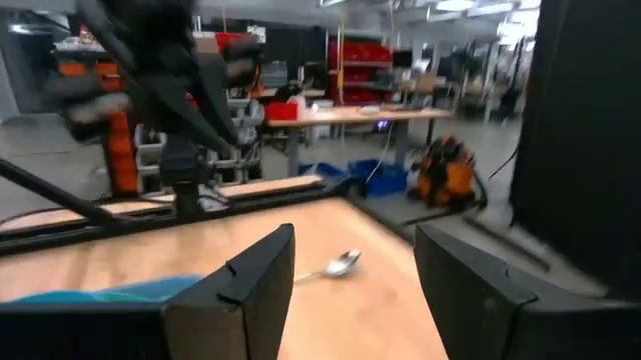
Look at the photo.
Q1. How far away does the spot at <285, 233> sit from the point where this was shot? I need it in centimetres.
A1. It's roughly 9.5 centimetres from the lens.

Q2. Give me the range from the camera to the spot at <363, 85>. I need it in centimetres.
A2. 462.8 centimetres, roughly.

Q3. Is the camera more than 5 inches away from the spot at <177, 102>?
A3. yes

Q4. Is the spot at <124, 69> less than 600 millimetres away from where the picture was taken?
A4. yes

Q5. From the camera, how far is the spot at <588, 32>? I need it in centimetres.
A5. That's 185.6 centimetres.

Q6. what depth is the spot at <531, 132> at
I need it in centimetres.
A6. Its depth is about 232.7 centimetres.

